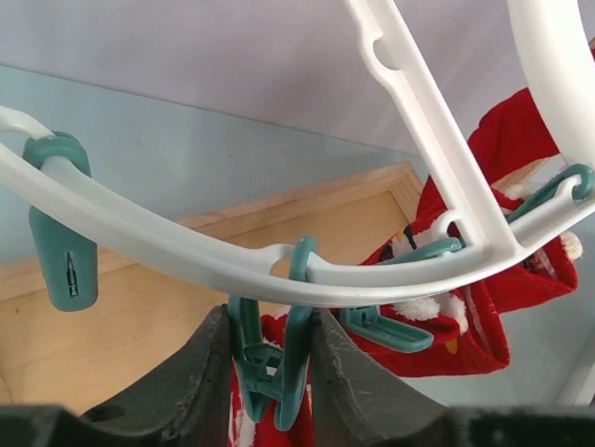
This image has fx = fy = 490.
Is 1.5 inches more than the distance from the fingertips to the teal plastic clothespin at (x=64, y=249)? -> no
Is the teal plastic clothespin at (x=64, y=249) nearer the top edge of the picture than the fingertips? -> yes
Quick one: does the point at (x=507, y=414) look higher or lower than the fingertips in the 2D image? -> lower
